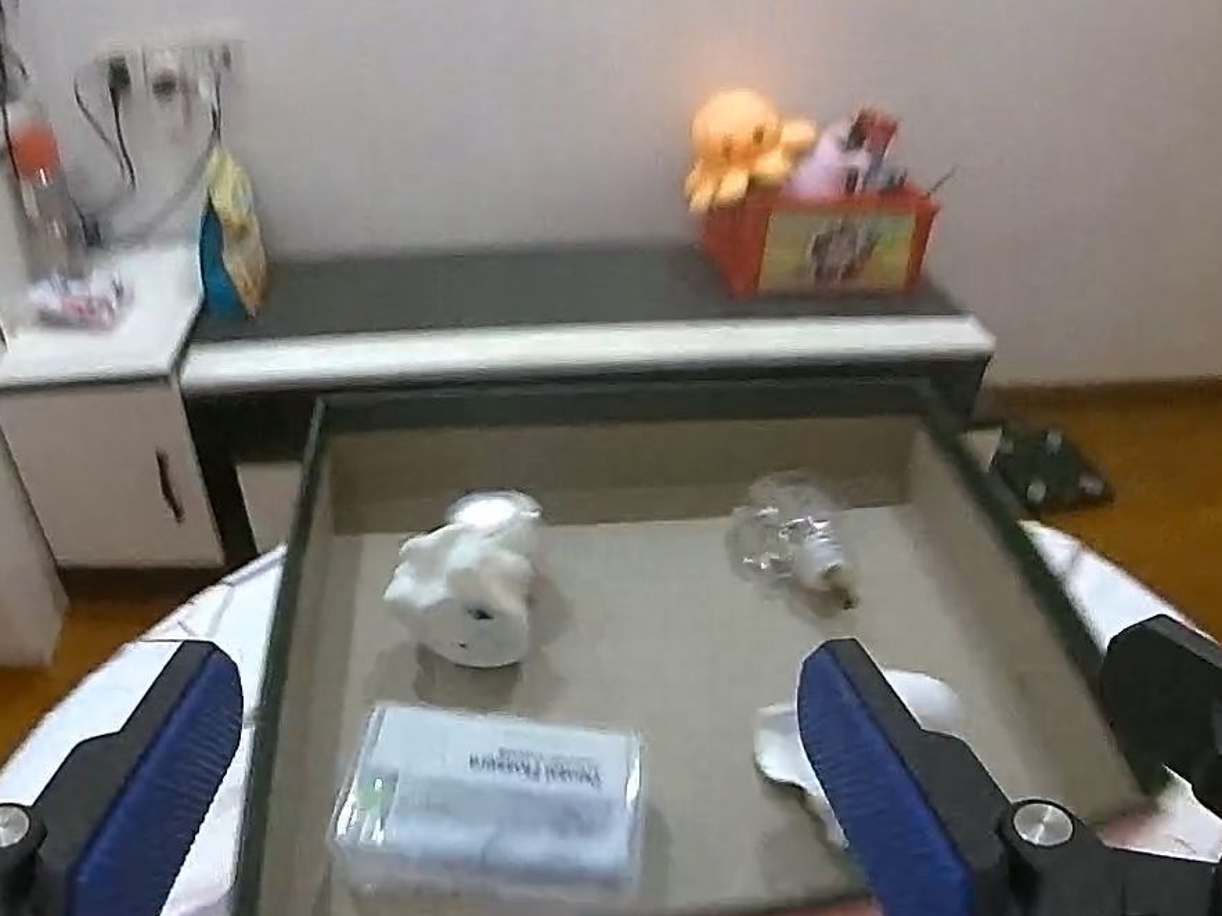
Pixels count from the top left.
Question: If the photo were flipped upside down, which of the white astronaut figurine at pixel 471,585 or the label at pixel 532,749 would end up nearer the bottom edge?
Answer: the white astronaut figurine

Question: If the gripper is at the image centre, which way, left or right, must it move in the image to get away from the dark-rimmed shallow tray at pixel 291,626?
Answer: right

